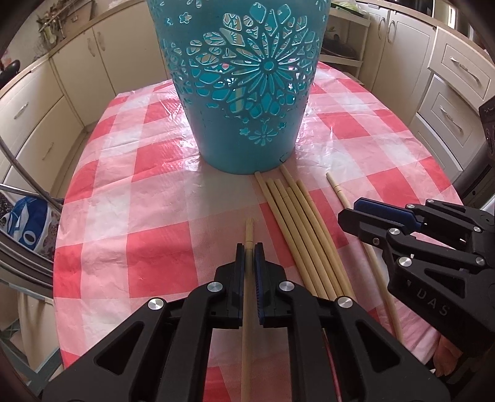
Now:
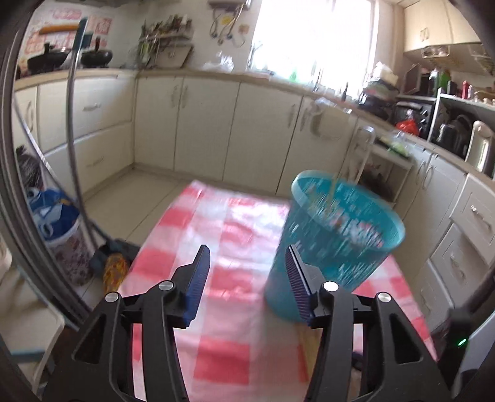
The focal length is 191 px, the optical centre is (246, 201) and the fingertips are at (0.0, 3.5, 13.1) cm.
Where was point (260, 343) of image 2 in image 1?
[201, 216]
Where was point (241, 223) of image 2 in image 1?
[168, 98]
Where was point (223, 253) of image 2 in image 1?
[147, 134]
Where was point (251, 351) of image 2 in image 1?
[191, 231]
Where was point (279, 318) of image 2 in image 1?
[225, 175]
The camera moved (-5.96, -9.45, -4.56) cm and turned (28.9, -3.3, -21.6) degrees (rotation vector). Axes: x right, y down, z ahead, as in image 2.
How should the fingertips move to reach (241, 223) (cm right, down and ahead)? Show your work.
Same point in image 1: (168, 98)
Lens distortion: too large to triangulate
Depth ~ 36.5 cm
Right of the camera = (x - centre x) * depth / focal length = (241 - 246) * 36.5 / 191 = -1.0 cm
Down from the camera = (y - centre y) * depth / focal length = (223 - 201) * 36.5 / 191 = 4.2 cm
Offset = (right, down, depth) - fingertips = (-1.0, 4.2, 36.5) - (0.0, 3.5, 13.1) = (-1.0, 0.7, 23.4) cm
If I closed now, would that point be between the fingertips? no
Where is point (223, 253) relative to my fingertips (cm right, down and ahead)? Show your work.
Same point in image 1: (147, 134)
Lens distortion: too large to triangulate
Depth ~ 29.0 cm
Right of the camera ~ -3.6 cm
Down from the camera ~ 8.2 cm
Offset = (right, down, depth) - fingertips = (-3.6, 8.2, 29.0) - (0.0, 3.5, 13.1) = (-3.6, 4.7, 15.9) cm
If I closed now, would that point be between the fingertips? no
